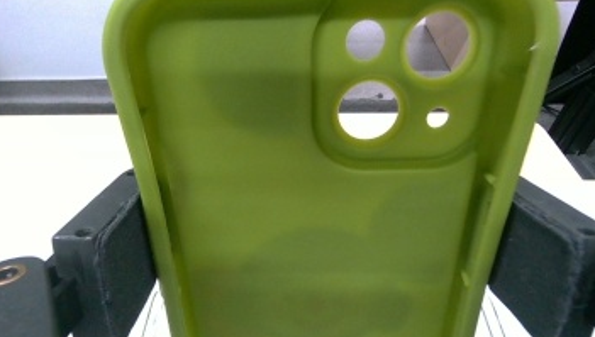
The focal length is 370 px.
- more remote of the lime-green phone case at (322, 210) and pixel (77, 66): pixel (77, 66)
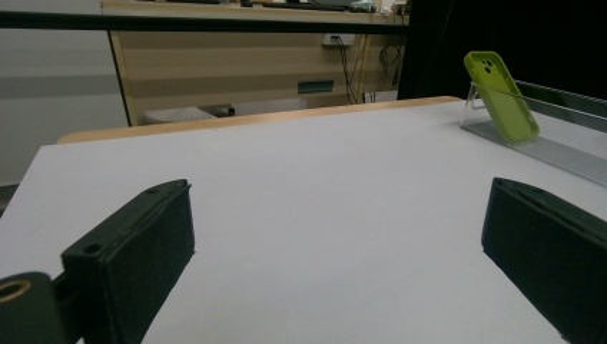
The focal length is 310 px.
- more remote of pixel (381, 171) and the phone case at (501, 96): phone case at (501, 96)
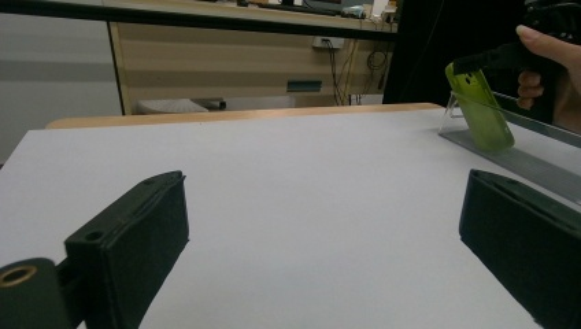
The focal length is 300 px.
- more remote of pixel (33, 251) and the grey strip at (521, 165): grey strip at (521, 165)
